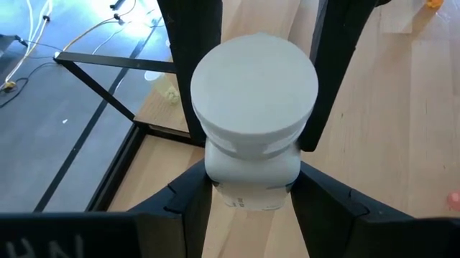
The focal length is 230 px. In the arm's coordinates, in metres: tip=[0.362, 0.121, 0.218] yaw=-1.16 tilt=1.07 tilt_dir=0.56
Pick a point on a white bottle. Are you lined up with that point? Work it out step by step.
White bottle: pixel (253, 122)
Spot straight below the gripper: (253, 171)
Error right in the picture ≈ 0.010 m
Error up in the picture ≈ -0.013 m (measured in the arm's xy plane; from this camera angle, the point appears above the landing spot)
Picture right, in the arm's axes = (cos(yaw), sin(yaw)) = (cos(-1.16), sin(-1.16)) = (0.399, -0.917)
Picture up, in the arm's axes = (-sin(yaw), cos(yaw)) = (0.917, 0.399)
Move = error right × picture right + error up × picture up = 0.010 × (0.399, -0.917) + (-0.013) × (0.917, 0.399) = (-0.008, -0.014) m
Target = tip + move = (0.362, 0.121) + (-0.008, -0.014) = (0.354, 0.107) m
Length of the move = √((-0.008)² + (-0.014)²) = 0.016 m
Lined up (within 0.02 m)? 0.016 < 0.02, so yes
